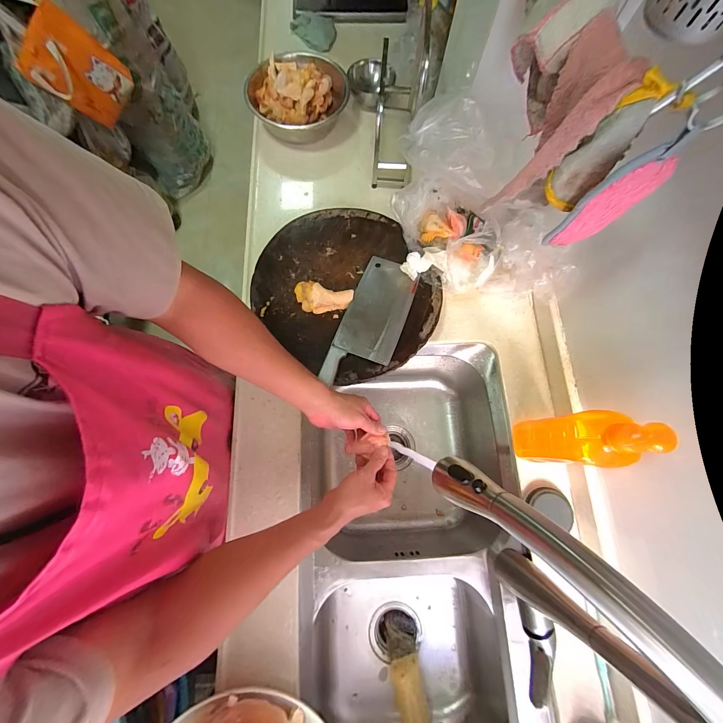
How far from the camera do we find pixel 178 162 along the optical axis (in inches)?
59.93

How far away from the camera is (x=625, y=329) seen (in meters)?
0.565

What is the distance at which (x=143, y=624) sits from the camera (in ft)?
1.002

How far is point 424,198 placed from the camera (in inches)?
23.14

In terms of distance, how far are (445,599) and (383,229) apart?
2.618ft

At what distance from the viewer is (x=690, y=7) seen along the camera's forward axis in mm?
253

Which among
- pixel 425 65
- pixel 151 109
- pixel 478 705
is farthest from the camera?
pixel 151 109

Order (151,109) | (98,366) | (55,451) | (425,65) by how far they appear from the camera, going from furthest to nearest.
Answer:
1. (151,109)
2. (425,65)
3. (98,366)
4. (55,451)

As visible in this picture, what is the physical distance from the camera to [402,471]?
0.766 meters

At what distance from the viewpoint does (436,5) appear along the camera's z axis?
596 mm

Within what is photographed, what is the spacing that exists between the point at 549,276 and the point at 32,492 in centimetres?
66.3

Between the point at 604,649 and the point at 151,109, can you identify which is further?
the point at 151,109

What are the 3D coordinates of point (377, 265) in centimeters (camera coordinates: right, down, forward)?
(3.3, -19.0, 61.4)

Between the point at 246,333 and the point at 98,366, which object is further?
the point at 246,333

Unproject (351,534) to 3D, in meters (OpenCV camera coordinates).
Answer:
(-0.022, 0.388, 0.691)

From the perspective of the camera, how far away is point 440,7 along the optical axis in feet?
1.962

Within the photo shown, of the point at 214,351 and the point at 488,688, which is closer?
the point at 214,351

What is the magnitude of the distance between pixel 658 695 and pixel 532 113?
626 millimetres

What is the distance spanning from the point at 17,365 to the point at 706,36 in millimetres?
572

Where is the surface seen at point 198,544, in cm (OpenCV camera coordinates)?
(-20.1, 22.6, 38.3)

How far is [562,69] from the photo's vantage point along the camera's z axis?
0.317 metres

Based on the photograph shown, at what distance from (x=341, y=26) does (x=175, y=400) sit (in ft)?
3.599

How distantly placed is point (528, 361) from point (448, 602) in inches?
21.39
